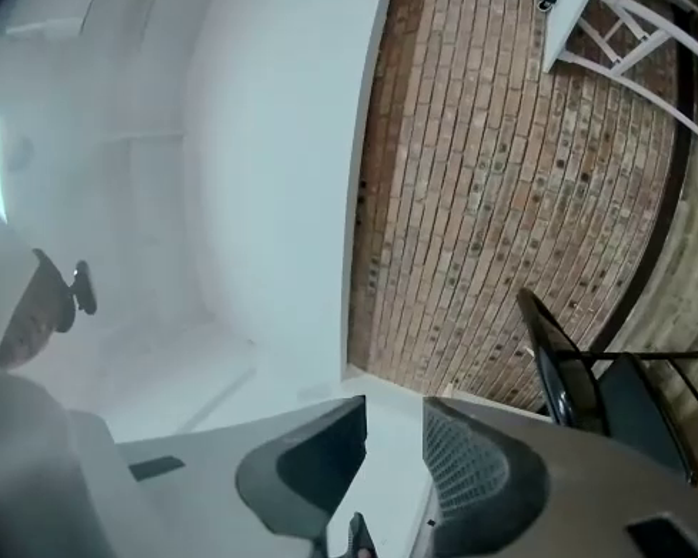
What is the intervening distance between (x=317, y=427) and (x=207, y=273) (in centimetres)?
213.7

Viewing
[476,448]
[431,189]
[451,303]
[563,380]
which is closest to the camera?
[476,448]

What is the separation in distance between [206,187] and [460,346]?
1.93 metres

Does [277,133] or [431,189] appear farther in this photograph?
[277,133]

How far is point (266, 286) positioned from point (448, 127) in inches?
51.37

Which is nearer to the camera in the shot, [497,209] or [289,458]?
[289,458]

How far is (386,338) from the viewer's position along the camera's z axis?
48.20 inches

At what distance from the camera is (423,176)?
2.632 feet

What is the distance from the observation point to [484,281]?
80.8 cm

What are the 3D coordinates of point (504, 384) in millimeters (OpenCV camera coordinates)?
(846, 594, 908)

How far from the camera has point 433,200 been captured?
0.82m

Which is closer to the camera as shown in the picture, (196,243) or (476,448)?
(476,448)

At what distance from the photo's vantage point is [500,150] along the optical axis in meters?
0.61

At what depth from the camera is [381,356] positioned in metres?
1.30

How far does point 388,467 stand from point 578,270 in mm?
1338

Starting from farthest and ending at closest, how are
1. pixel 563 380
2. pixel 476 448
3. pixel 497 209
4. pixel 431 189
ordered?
1. pixel 431 189
2. pixel 497 209
3. pixel 563 380
4. pixel 476 448

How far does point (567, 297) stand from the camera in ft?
2.01

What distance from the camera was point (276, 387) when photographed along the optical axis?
142.5 centimetres

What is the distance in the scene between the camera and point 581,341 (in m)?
0.61

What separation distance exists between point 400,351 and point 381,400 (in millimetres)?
373

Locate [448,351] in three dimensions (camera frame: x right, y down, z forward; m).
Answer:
(0.529, 0.396, 1.028)

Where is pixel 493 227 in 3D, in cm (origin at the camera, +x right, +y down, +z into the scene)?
(56.3, -21.5, 71.9)

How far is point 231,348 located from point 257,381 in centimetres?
44.1
